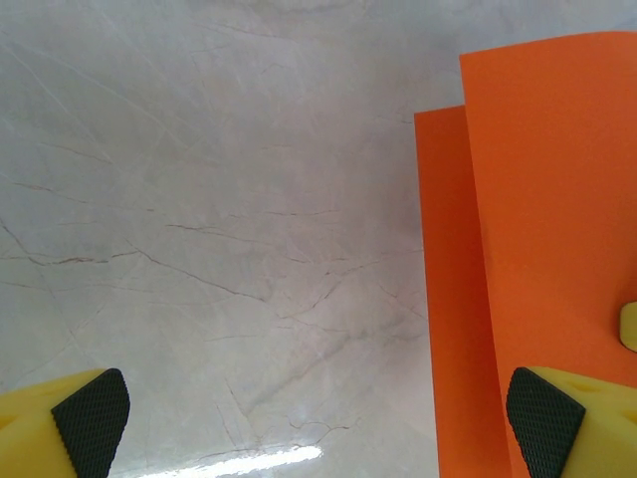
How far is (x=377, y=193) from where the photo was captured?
0.227 metres

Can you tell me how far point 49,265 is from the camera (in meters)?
0.141

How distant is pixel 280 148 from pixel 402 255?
97 mm

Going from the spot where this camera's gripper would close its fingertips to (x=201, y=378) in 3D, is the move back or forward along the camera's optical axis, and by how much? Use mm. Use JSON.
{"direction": "forward", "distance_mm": 74}

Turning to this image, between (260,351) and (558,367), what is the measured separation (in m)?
0.120

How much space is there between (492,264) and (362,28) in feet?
0.531

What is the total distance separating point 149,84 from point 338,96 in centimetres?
10.0

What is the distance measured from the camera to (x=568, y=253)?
0.140 m

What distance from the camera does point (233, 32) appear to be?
0.185 m

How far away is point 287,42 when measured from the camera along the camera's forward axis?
0.201 metres

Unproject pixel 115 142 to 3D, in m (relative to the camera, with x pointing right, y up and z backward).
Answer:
(-0.079, 0.039, -0.155)

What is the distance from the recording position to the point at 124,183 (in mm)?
156

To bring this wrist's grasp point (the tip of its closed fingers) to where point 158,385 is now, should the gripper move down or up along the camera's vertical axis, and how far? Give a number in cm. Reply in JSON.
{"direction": "down", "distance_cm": 2.4}

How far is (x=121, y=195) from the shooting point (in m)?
0.155

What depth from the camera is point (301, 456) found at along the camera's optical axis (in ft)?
0.620

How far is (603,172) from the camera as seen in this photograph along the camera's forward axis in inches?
5.69

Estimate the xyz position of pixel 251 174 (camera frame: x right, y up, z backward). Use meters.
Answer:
(-0.029, 0.031, -0.185)

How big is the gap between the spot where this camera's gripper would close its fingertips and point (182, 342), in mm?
90

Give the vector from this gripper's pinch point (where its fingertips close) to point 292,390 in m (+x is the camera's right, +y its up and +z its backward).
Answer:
(-0.011, -0.038, -0.096)

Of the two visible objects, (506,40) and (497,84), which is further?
(506,40)

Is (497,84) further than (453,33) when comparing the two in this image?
No

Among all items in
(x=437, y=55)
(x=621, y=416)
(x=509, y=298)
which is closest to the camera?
(x=621, y=416)

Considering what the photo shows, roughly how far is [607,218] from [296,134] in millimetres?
138

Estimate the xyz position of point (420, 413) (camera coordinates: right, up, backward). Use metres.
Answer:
(0.064, -0.104, -0.233)

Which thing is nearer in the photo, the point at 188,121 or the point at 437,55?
the point at 188,121

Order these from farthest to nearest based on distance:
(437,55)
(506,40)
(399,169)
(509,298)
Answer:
(506,40)
(437,55)
(399,169)
(509,298)

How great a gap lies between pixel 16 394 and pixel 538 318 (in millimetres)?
151
